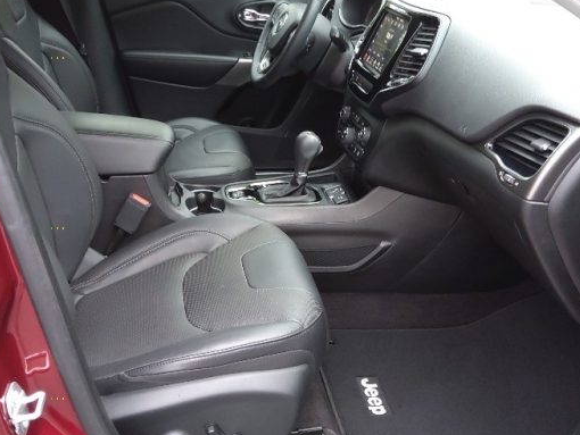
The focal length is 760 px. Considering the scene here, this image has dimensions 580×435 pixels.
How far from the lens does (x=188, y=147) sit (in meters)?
2.45

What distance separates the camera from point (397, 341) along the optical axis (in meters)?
2.11

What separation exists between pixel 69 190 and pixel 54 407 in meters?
0.67

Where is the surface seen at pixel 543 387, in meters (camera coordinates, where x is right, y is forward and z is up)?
(0.63, 1.93, -0.42)

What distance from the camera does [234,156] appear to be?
2.38m

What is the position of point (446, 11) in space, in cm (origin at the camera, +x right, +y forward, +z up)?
(38, 185, 51)

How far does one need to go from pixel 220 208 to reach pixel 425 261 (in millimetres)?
585

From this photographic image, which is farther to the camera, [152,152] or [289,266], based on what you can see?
[152,152]

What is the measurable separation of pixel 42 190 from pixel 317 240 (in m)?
0.79

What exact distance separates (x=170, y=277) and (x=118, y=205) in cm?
45

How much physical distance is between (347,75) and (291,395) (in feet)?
3.79

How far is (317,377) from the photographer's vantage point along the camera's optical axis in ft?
6.41

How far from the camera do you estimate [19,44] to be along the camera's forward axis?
1909 mm

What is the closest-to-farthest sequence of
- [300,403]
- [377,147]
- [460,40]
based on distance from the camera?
[300,403] → [460,40] → [377,147]

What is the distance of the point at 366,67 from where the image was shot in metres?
2.08

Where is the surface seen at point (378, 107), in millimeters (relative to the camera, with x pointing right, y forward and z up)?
(237, 2040, 297)

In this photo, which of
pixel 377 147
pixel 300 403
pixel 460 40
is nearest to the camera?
pixel 300 403

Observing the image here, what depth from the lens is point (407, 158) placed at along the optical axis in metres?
2.00

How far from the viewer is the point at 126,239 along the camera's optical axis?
199cm

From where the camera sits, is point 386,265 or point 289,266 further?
point 386,265

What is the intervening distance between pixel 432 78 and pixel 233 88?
131 centimetres

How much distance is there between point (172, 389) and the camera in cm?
130

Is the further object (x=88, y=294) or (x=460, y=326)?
(x=460, y=326)
